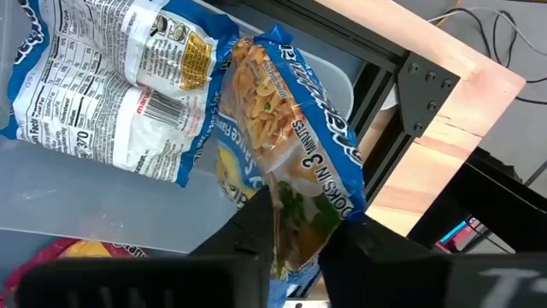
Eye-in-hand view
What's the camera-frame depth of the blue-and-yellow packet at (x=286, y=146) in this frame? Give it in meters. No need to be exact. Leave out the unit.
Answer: 0.10
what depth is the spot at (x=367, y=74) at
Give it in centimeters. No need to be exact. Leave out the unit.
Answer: 23
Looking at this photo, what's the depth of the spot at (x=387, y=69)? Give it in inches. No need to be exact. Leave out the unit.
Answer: 9
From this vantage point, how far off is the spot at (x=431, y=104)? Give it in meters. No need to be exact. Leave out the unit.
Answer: 0.24
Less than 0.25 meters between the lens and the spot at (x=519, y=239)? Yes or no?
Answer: no
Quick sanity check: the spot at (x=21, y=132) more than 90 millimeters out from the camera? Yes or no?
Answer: yes
